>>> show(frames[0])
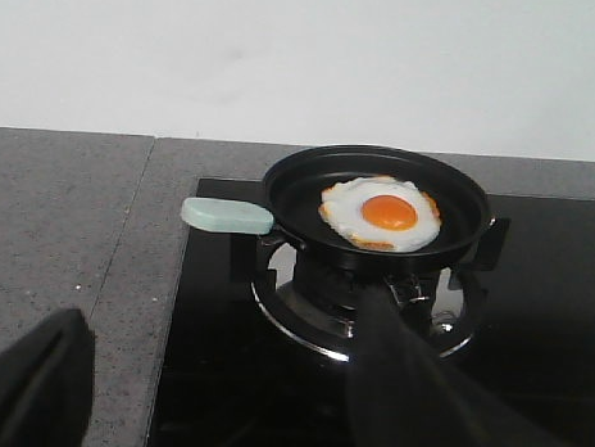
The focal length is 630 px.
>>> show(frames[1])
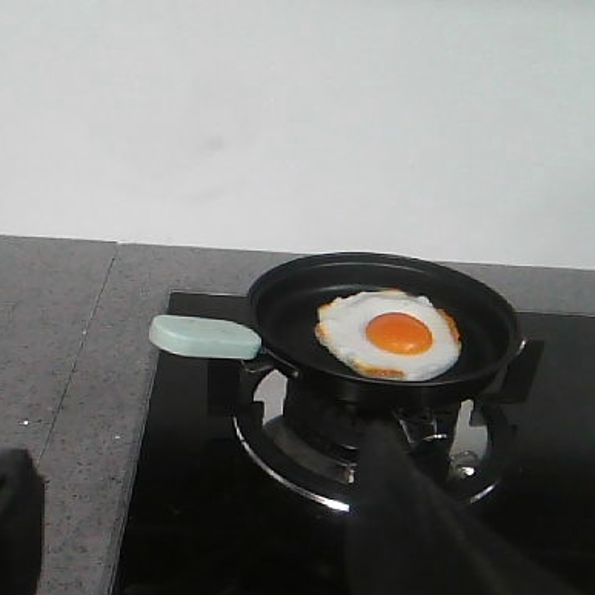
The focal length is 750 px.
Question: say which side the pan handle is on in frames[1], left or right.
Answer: Left.

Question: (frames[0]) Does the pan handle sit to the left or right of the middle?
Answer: Left.

